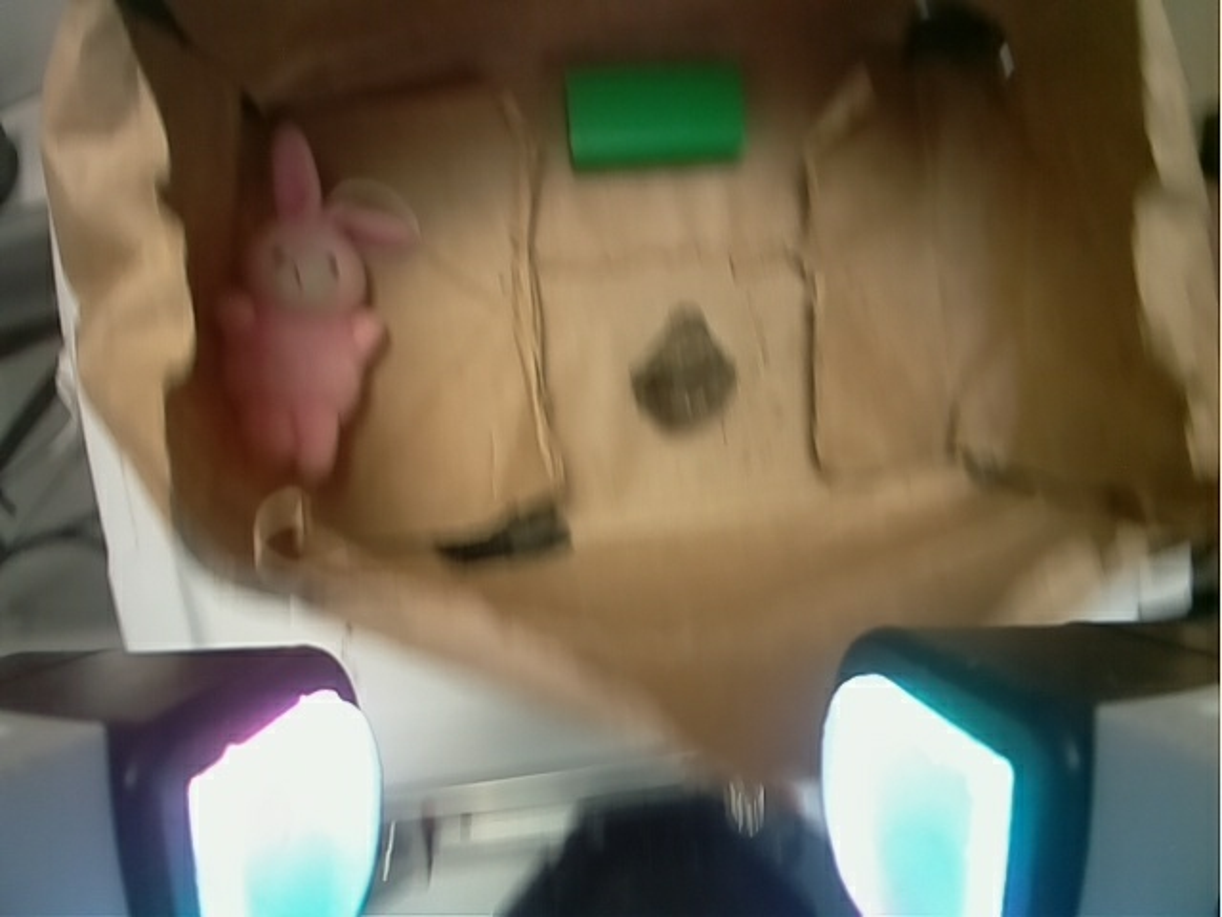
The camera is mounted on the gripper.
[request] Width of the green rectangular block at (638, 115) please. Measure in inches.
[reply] Best guess: 1.4 inches.
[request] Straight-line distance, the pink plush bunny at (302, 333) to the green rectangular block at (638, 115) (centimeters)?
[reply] Roughly 14.2 centimeters in a straight line.
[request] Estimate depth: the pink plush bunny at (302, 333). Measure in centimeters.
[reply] That's 21.3 centimeters.
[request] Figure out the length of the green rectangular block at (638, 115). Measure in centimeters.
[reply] Best guess, 6.3 centimeters.
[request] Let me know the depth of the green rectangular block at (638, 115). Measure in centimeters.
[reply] 22.2 centimeters, roughly.
